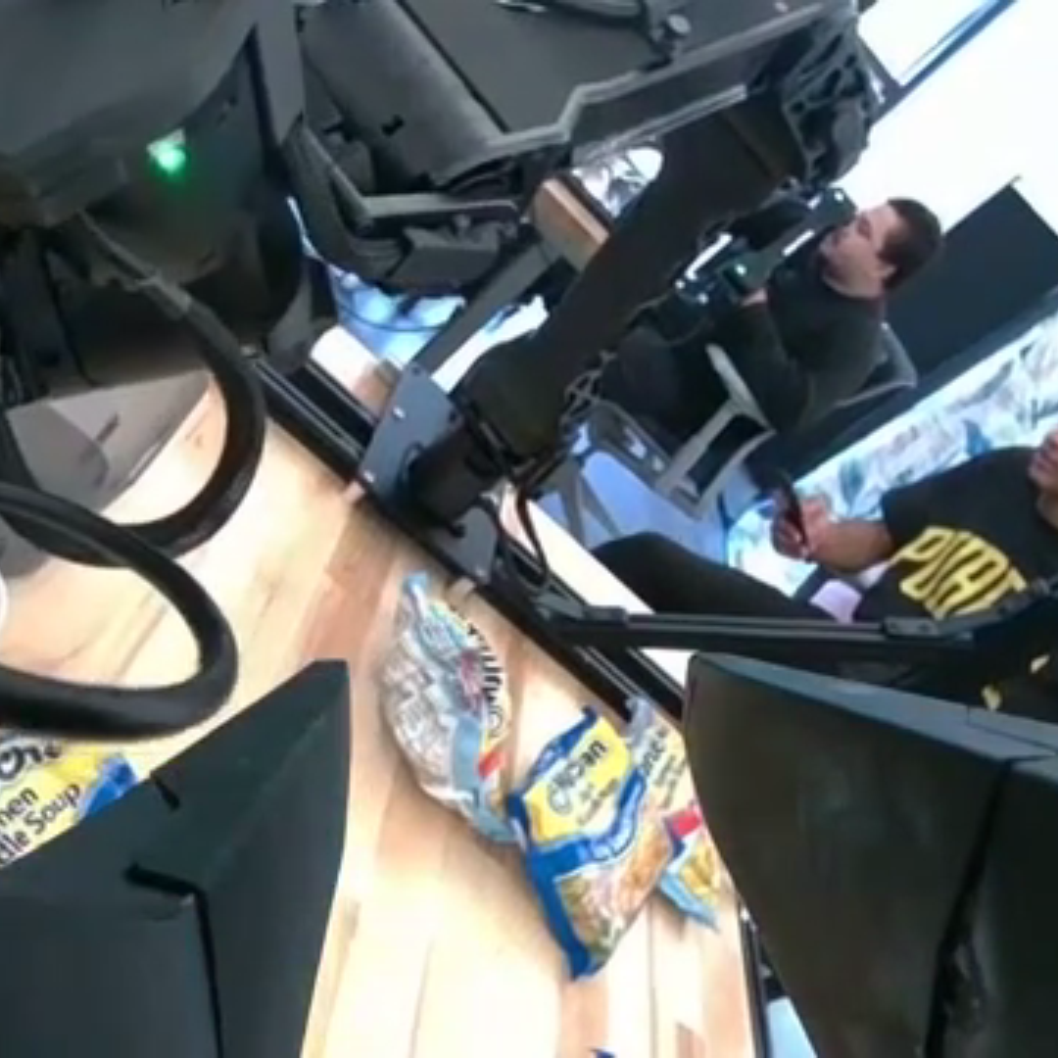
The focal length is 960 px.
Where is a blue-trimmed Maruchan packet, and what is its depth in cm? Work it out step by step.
Position in the image: (586, 818)
Endpoints: (552, 746), (629, 924)
Apparent size = √((629 - 552)² + (924 - 746)²) = 194 px
Real size ≈ 11.5 cm
Depth = focal length · real size / apparent size = 960 · 11.5 / 194 = 56.9 cm
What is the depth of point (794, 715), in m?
0.082
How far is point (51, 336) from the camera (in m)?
0.229
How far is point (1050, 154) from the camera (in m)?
3.182
